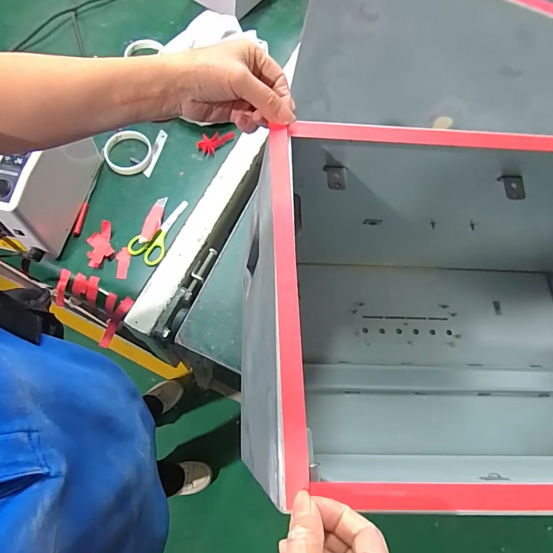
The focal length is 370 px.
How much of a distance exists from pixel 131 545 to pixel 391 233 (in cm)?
49.0

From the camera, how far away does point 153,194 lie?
63.7 centimetres

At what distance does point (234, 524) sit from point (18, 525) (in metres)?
1.113

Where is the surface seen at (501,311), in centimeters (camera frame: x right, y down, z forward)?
(36.7, 6.1, 66.4)

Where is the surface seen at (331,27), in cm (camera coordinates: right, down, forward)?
(7.2, -34.9, 55.3)

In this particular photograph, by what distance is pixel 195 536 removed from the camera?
108.2cm

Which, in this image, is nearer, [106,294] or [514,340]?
[106,294]

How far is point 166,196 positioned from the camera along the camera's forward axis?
639 millimetres

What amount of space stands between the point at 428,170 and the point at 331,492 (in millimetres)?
332

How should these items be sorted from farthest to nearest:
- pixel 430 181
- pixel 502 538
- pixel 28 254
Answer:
1. pixel 502 538
2. pixel 28 254
3. pixel 430 181

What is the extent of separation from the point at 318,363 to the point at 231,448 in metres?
0.726

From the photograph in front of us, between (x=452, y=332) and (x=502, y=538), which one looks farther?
(x=502, y=538)

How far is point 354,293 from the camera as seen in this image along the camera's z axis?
62.7cm

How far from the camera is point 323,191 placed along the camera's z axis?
430 mm

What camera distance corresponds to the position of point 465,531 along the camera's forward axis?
1.219 m

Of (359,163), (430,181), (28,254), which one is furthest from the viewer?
(28,254)

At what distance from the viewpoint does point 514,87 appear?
51.6cm

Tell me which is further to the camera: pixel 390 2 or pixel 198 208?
pixel 198 208

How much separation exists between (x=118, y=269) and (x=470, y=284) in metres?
0.584

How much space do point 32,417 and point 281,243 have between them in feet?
0.684

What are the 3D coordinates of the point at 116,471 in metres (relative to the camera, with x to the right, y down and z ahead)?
(-0.150, 0.183, 0.325)

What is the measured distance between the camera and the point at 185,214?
63.1 cm

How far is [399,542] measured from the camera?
1157mm
